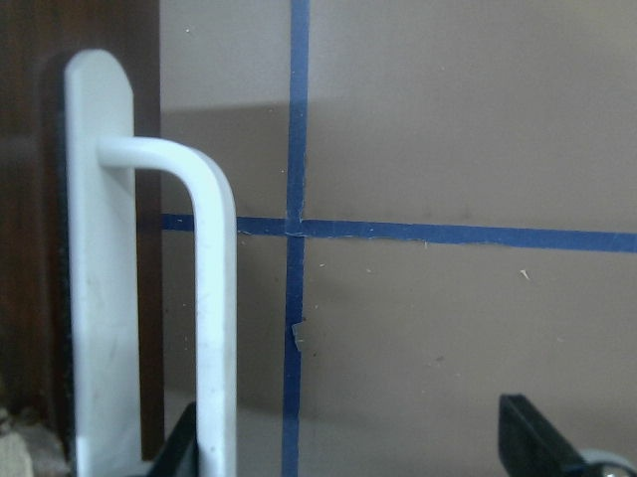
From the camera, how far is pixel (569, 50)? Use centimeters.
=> Roughly 22.5 centimeters.
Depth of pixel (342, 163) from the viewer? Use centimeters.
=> I'd estimate 24.8 centimeters.
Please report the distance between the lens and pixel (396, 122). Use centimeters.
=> It's 24.1 centimeters away.
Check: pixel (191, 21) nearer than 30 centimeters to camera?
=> yep
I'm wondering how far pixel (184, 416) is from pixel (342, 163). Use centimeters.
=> Roughly 15.6 centimeters in a straight line.
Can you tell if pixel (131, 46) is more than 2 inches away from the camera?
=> yep
